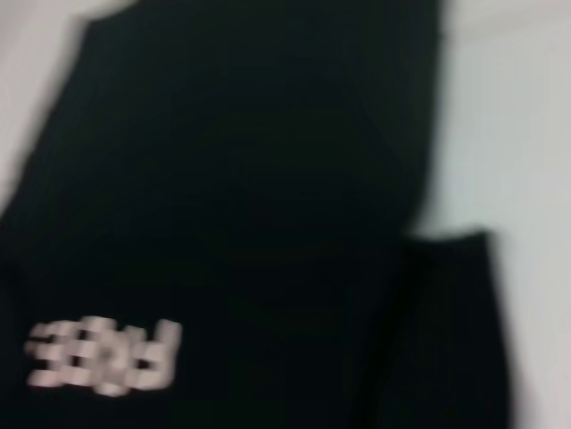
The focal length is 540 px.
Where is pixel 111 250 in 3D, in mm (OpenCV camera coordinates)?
(-151, 29, 455)

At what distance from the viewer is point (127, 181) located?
486mm

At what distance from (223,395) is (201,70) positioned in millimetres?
299

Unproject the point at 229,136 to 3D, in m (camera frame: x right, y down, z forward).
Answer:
(-0.050, -0.065, 0.439)

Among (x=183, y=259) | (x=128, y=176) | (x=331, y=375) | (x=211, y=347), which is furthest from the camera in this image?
(x=128, y=176)

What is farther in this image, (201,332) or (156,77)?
(156,77)

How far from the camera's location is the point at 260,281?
1.172 ft

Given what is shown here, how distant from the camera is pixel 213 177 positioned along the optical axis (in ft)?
1.402

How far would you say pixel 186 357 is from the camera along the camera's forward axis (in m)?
0.361

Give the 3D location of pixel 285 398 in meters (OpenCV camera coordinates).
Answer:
(-0.003, 0.104, 0.311)

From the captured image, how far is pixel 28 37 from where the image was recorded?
773 mm

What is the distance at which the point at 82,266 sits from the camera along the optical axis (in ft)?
1.529

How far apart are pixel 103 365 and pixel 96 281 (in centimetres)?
7.7

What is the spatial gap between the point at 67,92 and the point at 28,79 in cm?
11.9

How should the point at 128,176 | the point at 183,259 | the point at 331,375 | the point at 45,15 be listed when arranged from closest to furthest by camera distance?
the point at 331,375, the point at 183,259, the point at 128,176, the point at 45,15

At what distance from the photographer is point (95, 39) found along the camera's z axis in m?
0.648

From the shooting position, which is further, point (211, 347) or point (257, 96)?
point (257, 96)

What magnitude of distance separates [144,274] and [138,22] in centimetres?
32.5

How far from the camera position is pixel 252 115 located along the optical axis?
17.15 inches

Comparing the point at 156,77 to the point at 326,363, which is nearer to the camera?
the point at 326,363

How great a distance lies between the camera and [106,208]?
484 millimetres

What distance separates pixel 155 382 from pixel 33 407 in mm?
126

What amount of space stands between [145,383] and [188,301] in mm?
61
